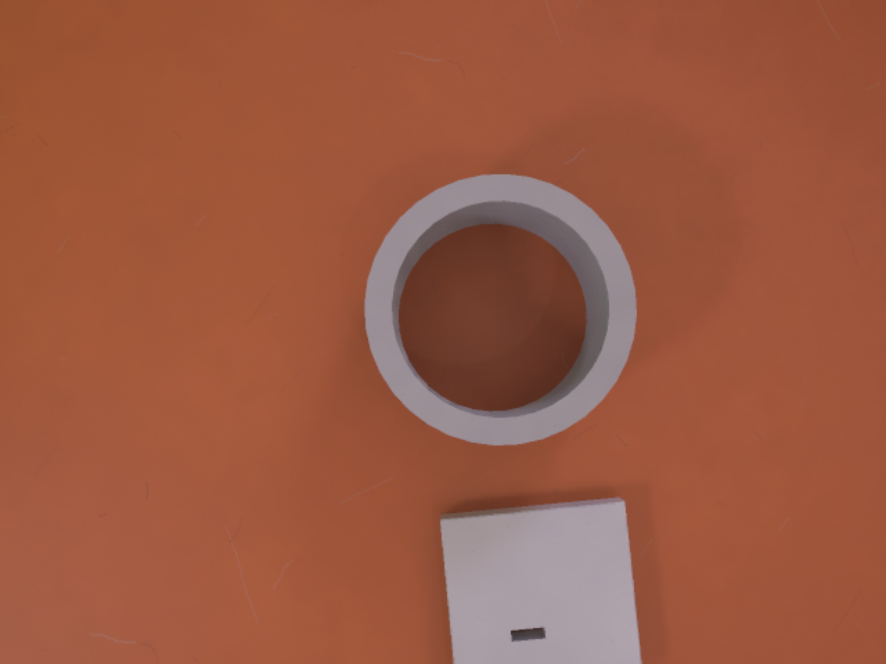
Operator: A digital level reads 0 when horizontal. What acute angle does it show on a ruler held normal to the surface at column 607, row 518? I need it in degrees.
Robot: 90
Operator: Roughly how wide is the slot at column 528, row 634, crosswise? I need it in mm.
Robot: 4
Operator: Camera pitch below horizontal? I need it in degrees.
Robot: 88
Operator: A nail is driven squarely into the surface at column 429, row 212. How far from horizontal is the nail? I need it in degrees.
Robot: 90
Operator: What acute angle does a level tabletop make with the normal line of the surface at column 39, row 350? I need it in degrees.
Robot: 90
